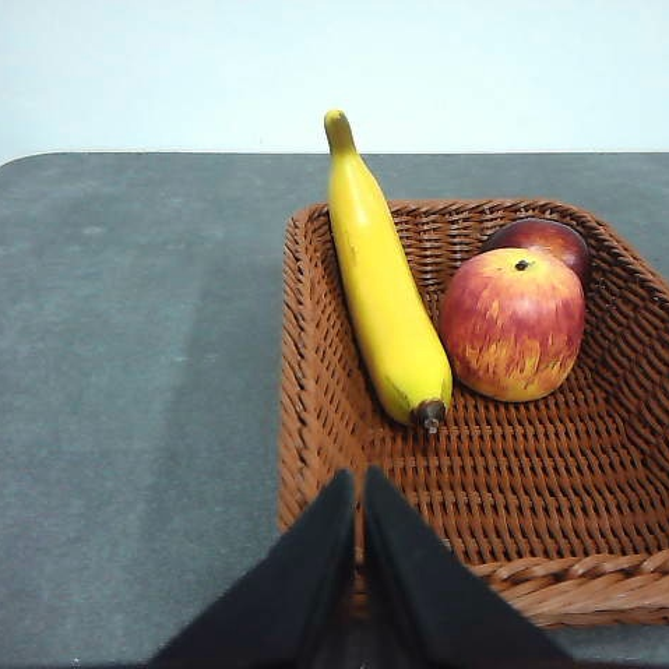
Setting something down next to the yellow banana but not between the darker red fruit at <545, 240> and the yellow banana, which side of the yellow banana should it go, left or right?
left
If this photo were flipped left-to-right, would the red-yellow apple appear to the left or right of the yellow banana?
left
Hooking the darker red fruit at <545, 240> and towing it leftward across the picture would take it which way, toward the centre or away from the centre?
toward the centre
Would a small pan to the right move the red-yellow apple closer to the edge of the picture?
no
